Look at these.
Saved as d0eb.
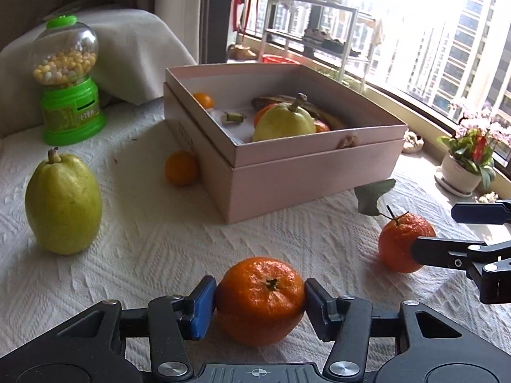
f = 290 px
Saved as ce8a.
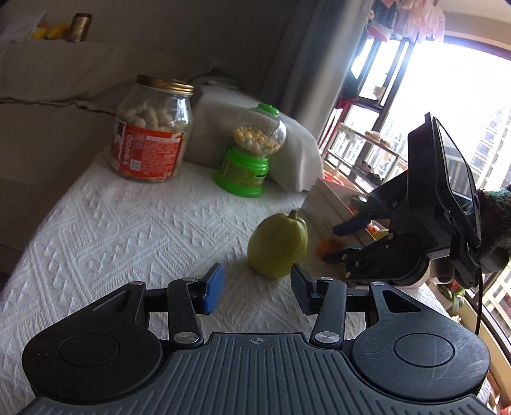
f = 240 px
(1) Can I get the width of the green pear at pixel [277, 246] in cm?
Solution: 6.9 centimetres
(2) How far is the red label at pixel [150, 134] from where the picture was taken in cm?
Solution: 27.1 centimetres
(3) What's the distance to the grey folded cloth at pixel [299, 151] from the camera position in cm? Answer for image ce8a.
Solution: 42.1 centimetres
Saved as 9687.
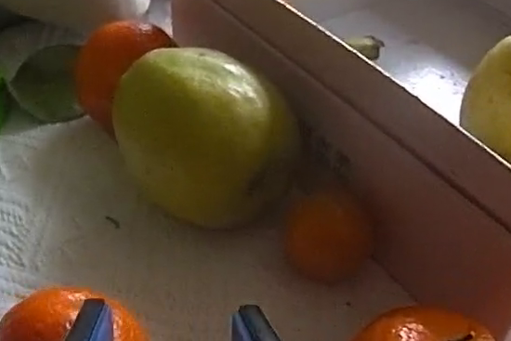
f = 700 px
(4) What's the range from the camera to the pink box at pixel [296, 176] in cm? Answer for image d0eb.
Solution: 22.1 centimetres
